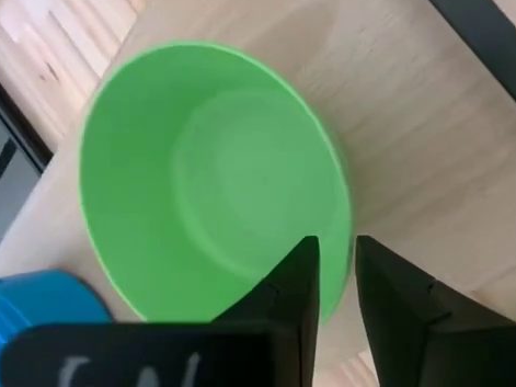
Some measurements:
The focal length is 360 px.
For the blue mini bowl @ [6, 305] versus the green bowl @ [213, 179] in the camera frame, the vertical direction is down.
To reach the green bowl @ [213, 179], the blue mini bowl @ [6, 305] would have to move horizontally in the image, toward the right.
